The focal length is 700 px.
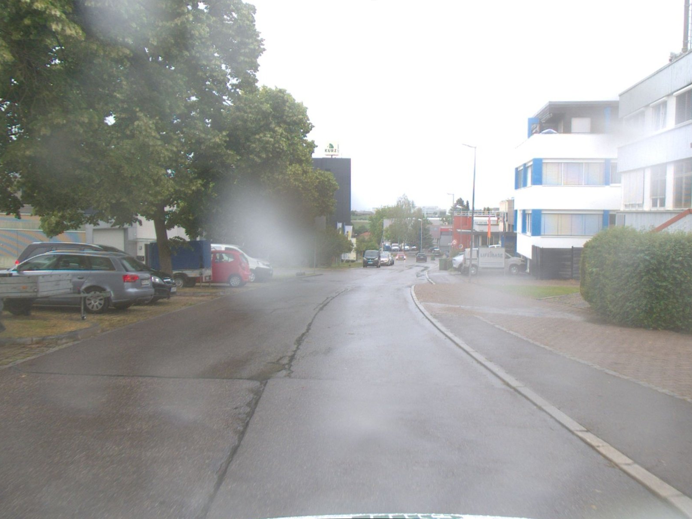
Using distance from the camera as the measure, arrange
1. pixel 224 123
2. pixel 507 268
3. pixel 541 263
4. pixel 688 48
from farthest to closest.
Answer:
pixel 507 268 → pixel 541 263 → pixel 224 123 → pixel 688 48

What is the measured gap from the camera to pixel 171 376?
908 centimetres

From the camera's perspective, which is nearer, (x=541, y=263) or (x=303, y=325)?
(x=303, y=325)

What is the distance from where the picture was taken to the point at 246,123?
2468cm

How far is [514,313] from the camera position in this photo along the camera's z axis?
18.4 meters

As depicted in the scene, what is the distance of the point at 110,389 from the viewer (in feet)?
26.2

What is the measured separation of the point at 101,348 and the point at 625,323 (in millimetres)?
11548

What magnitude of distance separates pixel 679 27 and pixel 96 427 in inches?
217

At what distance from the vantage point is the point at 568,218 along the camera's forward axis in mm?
45815

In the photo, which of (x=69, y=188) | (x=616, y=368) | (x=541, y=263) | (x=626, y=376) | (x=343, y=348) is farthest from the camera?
(x=541, y=263)

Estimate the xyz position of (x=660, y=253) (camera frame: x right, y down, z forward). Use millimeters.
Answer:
(6917, -122, 15149)

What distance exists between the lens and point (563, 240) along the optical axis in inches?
1802

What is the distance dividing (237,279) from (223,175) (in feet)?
14.9

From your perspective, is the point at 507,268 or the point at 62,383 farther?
the point at 507,268

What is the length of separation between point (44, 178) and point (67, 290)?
3.64 meters

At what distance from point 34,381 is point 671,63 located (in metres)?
7.63

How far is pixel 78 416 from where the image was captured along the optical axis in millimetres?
6797

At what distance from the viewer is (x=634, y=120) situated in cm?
475

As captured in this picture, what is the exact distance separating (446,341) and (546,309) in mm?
6865

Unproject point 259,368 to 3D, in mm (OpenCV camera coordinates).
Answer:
(-1169, 1408, 9543)

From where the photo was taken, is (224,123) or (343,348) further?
(224,123)

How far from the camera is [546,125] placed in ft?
165

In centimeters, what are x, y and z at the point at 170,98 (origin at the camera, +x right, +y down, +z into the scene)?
(-347, -304, 1393)
